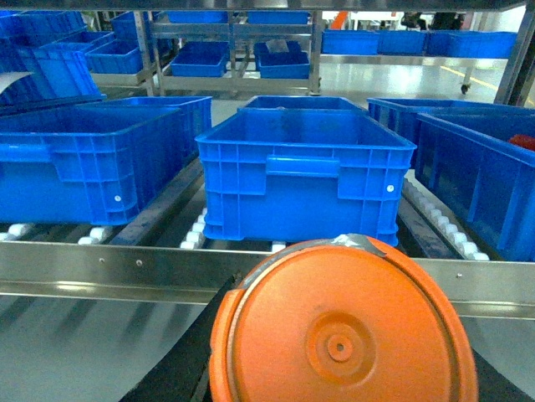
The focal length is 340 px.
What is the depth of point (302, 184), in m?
0.496
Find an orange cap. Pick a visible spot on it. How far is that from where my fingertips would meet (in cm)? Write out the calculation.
Where the fingertips would meet: pixel (303, 284), depth ≈ 10.1 cm
Orange cap: pixel (343, 327), depth ≈ 6.7 cm
Ahead = object depth - fingertip depth = 6.7 - 10.1 = -3.4 cm
Right of the fingertips ≈ 0.5 cm
Down from the fingertips ≈ 0.1 cm
Total distance = √(ahead² + right² + down²) = √((-3.4)² + 0.5² + 0.1²) = 3.4 cm
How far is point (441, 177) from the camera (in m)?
0.745
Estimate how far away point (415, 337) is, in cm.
7.0
